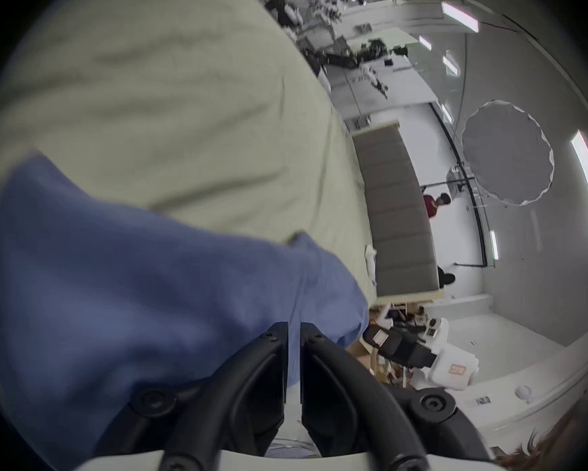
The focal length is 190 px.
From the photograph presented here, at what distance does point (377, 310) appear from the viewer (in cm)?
220.0

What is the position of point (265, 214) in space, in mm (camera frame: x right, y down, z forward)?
(-33, -24, 219)

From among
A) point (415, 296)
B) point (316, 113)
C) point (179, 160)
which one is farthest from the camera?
point (415, 296)

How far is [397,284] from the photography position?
92.4 cm

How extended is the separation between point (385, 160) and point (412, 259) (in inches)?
25.13

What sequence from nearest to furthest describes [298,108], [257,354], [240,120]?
1. [257,354]
2. [240,120]
3. [298,108]

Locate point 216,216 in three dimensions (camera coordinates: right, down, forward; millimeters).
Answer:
(-66, -16, 157)

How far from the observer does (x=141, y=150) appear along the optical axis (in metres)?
0.099

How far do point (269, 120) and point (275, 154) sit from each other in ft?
0.212

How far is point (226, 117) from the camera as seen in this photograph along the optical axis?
181mm

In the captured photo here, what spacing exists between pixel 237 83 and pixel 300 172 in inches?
7.19

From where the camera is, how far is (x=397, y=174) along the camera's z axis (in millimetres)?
1030

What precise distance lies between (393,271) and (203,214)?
3.401 feet

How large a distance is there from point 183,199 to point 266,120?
20.0 centimetres

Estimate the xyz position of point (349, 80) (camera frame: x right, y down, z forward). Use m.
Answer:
(0.982, -2.806, 2.635)

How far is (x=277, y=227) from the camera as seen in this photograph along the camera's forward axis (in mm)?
236

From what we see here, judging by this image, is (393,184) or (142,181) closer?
(142,181)

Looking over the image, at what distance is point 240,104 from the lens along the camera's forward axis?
0.678 ft

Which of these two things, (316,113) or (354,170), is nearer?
(316,113)

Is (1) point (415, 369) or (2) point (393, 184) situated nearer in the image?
(1) point (415, 369)

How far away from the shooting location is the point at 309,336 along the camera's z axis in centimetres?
8.3

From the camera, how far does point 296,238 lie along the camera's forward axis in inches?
10.56

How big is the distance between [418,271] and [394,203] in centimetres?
41.0
